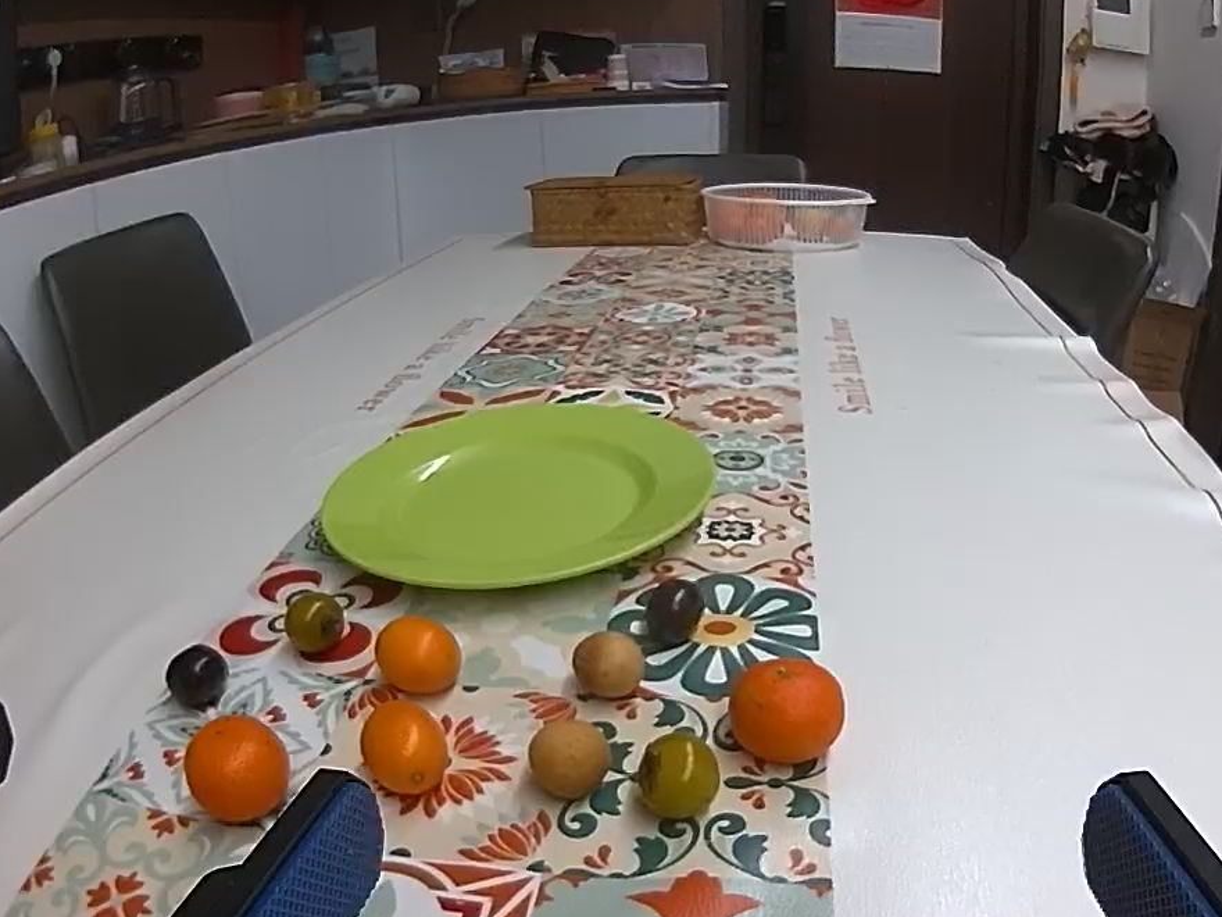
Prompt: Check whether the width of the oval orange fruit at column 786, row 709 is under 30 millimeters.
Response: No

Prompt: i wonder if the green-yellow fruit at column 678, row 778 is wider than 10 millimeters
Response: Yes

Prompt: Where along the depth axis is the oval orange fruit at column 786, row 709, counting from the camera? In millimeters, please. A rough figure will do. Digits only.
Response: 291

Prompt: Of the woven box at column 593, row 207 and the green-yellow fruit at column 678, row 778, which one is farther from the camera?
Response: woven box

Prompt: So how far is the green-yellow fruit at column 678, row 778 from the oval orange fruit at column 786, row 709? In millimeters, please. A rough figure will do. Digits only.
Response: 46

